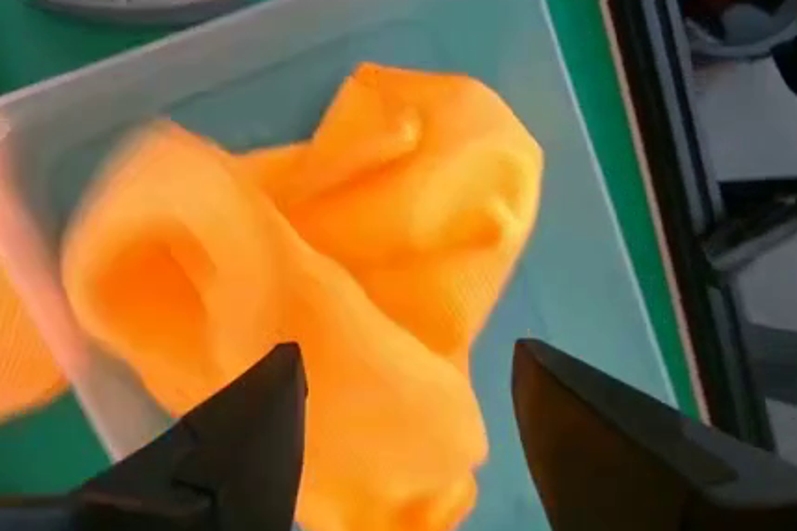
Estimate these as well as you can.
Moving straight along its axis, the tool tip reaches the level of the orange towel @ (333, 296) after 6 centimetres.
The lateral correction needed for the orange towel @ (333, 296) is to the left.
